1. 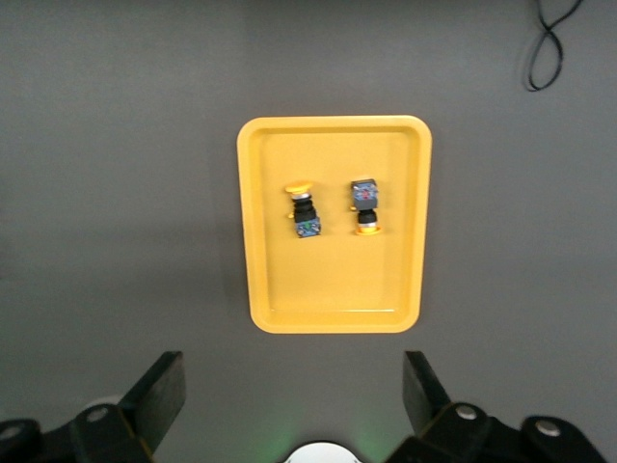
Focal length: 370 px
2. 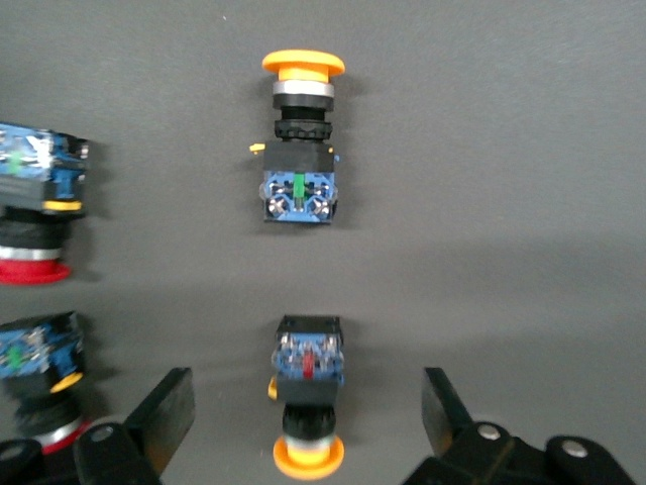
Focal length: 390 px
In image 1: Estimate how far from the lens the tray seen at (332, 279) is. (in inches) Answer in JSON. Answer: {"value_in": 23.6}
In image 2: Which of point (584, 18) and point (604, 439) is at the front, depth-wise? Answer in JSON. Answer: {"value": "point (584, 18)"}
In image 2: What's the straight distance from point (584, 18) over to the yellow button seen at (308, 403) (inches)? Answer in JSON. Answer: {"value_in": 9.5}
